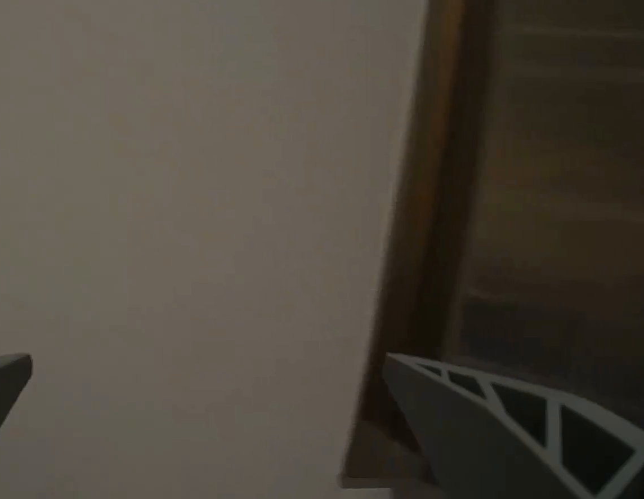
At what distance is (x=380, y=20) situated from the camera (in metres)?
0.29

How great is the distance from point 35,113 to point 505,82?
234 millimetres

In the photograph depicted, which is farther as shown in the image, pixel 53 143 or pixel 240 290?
pixel 240 290

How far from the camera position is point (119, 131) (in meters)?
0.24

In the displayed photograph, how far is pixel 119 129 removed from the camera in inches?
9.53

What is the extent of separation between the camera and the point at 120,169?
0.24 m

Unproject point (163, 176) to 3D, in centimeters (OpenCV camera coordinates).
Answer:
(-7.3, -3.4, 25.4)

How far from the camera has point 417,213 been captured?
29.0cm

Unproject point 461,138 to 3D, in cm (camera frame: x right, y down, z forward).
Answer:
(7.3, -5.6, 29.0)

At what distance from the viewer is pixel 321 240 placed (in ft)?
0.97

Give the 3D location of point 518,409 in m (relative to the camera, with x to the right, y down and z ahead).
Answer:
(0.031, 0.025, 0.091)

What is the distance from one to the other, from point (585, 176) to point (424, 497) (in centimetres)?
21.5

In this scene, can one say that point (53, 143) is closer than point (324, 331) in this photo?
Yes

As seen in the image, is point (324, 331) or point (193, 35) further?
point (324, 331)

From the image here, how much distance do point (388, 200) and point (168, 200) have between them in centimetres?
12.3

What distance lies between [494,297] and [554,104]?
0.344 ft

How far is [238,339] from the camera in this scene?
0.935 feet

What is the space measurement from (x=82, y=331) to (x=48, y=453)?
2.54 inches

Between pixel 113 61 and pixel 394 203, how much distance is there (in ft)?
0.54

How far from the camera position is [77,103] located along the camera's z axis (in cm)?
23.2

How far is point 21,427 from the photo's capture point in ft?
0.79
